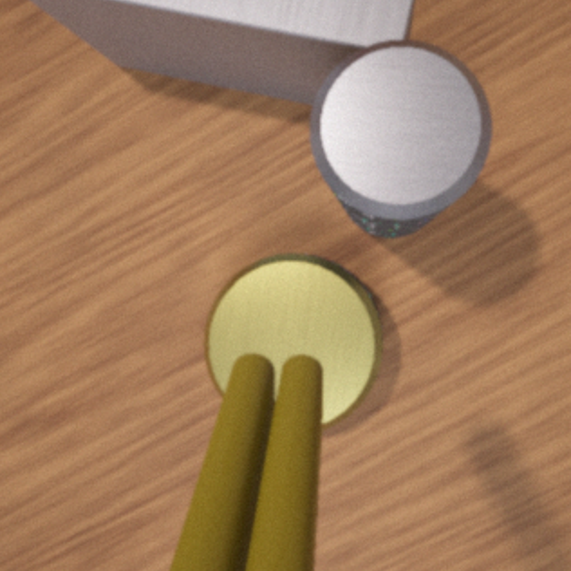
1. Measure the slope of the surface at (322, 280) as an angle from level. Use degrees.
1
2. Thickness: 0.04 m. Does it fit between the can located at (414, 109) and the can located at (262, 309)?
no
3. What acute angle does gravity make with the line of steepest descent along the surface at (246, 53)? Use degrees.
0
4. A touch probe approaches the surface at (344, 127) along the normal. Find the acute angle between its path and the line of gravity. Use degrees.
0
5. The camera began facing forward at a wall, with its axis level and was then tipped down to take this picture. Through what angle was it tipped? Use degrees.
80
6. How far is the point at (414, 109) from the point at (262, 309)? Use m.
0.13
